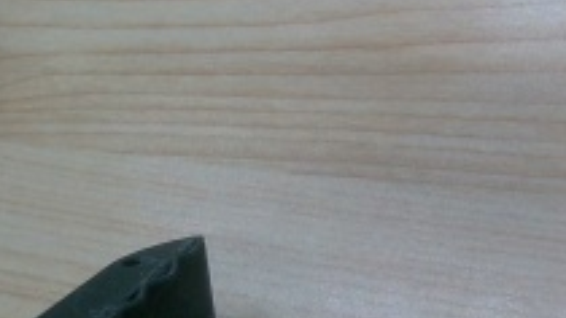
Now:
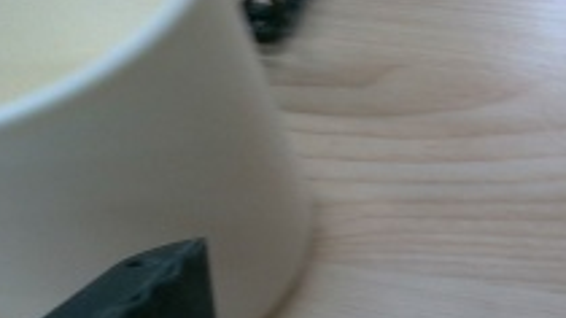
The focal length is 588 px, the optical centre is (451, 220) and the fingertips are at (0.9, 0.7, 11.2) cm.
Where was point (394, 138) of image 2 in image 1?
out of view
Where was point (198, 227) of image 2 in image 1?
out of view
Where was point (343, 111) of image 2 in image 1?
out of view
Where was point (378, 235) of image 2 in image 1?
[61, 98]
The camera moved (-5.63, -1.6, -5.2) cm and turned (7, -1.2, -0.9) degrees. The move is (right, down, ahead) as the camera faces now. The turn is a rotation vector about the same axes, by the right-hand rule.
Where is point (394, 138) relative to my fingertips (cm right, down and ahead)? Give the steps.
In image 1: out of view, so can't triangulate
Depth by eye ≈ 19.8 cm
Right of the camera = (x - centre x) × depth / focal length = (394 - 451) × 19.8 / 588 = -1.9 cm
Down from the camera = (y - centre y) × depth / focal length = (138 - 220) × 19.8 / 588 = -2.8 cm
From the fingertips = (right, down, depth) - fingertips = (-1.9, -2.8, 19.8) - (0.9, 0.7, 11.2) = (-2.8, -3.5, 8.6) cm
Between the fingers? no
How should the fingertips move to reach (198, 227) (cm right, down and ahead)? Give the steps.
In image 1: out of view, so can't triangulate
Depth by eye ≈ 11.9 cm
Right of the camera = (x - centre x) × depth / focal length = (198 - 451) × 11.9 / 588 = -5.1 cm
Down from the camera = (y - centre y) × depth / focal length = (227 - 220) × 11.9 / 588 = 0.1 cm
From the fingertips = (right, down, depth) - fingertips = (-5.1, 0.1, 11.9) - (0.9, 0.7, 11.2) = (-6.0, -0.6, 0.7) cm
Between the fingers? no
